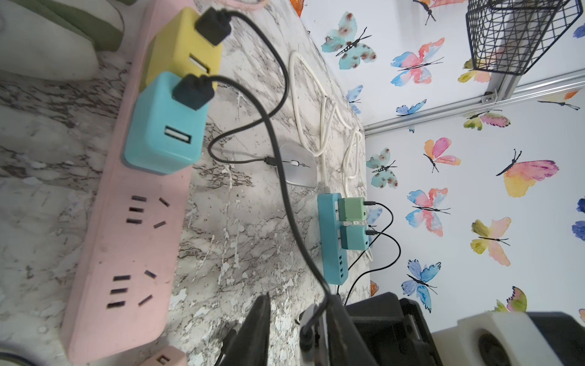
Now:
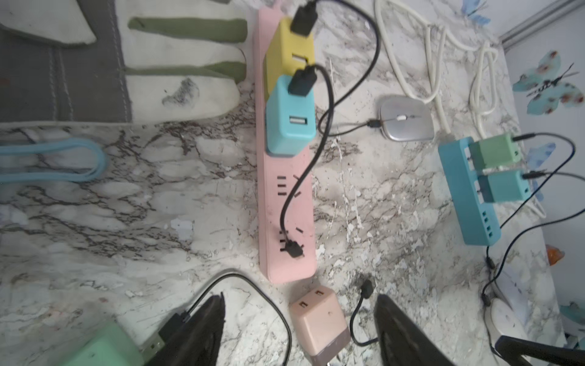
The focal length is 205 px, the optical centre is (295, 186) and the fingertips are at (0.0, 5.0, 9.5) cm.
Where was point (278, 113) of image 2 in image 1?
[149, 116]
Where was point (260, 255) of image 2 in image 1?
[66, 311]
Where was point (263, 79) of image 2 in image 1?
[144, 64]
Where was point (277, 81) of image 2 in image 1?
[159, 76]
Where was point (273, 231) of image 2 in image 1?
[102, 276]
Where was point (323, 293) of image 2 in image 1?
[169, 360]
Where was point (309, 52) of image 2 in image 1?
[213, 62]
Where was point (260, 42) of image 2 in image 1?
[152, 19]
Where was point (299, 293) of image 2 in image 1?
[130, 363]
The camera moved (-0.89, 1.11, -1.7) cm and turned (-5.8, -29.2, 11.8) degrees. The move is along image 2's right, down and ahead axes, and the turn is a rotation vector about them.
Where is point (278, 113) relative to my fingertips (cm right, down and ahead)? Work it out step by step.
In image 1: (149, 116)
Lens distortion: small
Corrected for the turn = (149, 116) rotated by (5.8, 29.2, -11.8) degrees = (259, 125)
Shift in x = 259 - 278 = -19 px
Pixels from centre = 259 - 295 = -36 px
Depth = (focal length * move right - pixels from centre * move ahead) / shift = (205 * (-0.89) - (-36) * (-1.7)) / (-19) = (-182.45 - 61.2) / (-19) = -243.65 / (-19) = 12.8 cm
Right of the camera: about -1.0 cm
Down from the camera: about -4.3 cm
Offset = (right, down, depth) - fingertips = (-1.0, -4.3, 12.8) - (0.0, 5.0, 9.5) = (-1.0, -9.3, 3.3) cm
If I closed now, would that point be between the fingertips? no
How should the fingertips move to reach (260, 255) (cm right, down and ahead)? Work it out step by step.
In image 1: (66, 311)
Lens distortion: small
Corrected for the turn = (66, 311) rotated by (5.8, 29.2, -11.8) degrees = (246, 276)
Shift in y = 276 - 255 = 21 px
Pixels from centre = 276 - 186 = 90 px
Depth = (focal length * move down - pixels from centre * move ahead) / shift = (205 * 1.11 - 90 * (-1.7)) / 21 = (227.55 - (-153)) / 21 = 380.55 / 21 = 18.1 cm
Right of the camera: about -3.1 cm
Down from the camera: about 5.7 cm
Offset = (right, down, depth) - fingertips = (-3.1, 5.7, 18.1) - (0.0, 5.0, 9.5) = (-3.1, 0.7, 8.6) cm
If I closed now, would that point be between the fingertips? no
